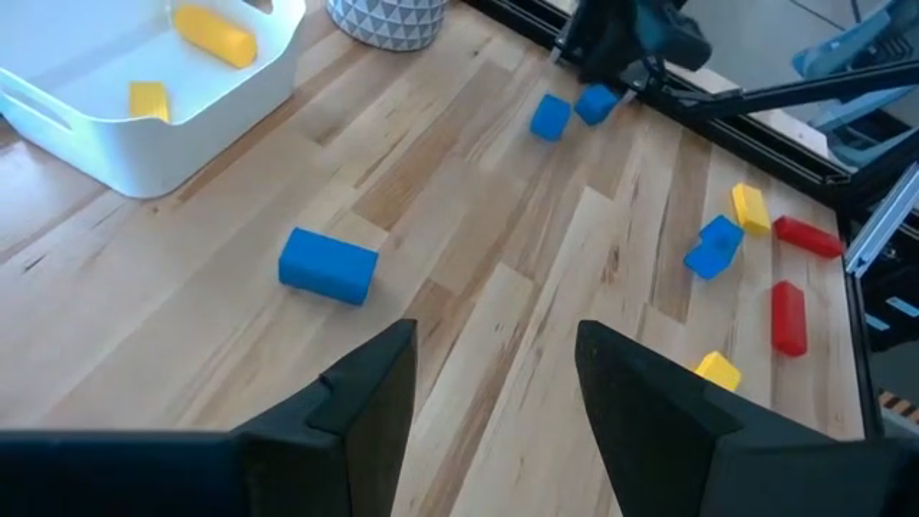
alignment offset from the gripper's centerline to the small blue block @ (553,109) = right: 8.5 centimetres, up: 4.0 centimetres
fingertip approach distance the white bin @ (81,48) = 30.1 centimetres
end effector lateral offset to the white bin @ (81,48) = left: 31.2 centimetres
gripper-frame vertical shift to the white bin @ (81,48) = up: 9.1 centimetres
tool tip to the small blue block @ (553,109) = 43.2 centimetres
